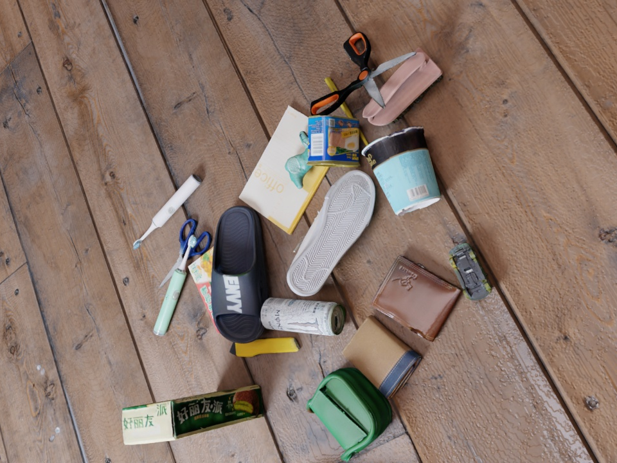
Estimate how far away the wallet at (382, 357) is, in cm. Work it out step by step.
Edges: (353, 335), (407, 379)
Physical span parallel to the image plane ≈ 11.7 cm
Apparent span = √((407 − 353)² + (379 − 335)²) = 70 px
Focal length ≈ 590 px
Depth = focal length × physical span / apparent span = 590 × 11.7 / 70 = 98.6 cm
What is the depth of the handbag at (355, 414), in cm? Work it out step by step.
Edges: (326, 375), (373, 441)
Physical span parallel to the image plane ≈ 13.5 cm
Apparent span = √((373 − 326)² + (441 − 375)²) = 81 px
Depth = focal length × physical span / apparent span = 590 × 13.5 / 81 = 98.3 cm
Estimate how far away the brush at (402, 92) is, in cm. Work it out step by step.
Edges: (368, 121), (432, 59)
Physical span parallel to the image plane ≈ 15.0 cm
Apparent span = √((432 − 368)² + (121 − 59)²) = 89 px
Depth = focal length × physical span / apparent span = 590 × 15.0 / 89 = 99.4 cm
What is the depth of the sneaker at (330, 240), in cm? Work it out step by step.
Edges: (364, 172), (300, 296)
Physical span parallel to the image plane ≈ 24.5 cm
Apparent span = √((364 − 300)² + (296 − 172)²) = 140 px
Depth = focal length × physical span / apparent span = 590 × 24.5 / 140 = 103.2 cm
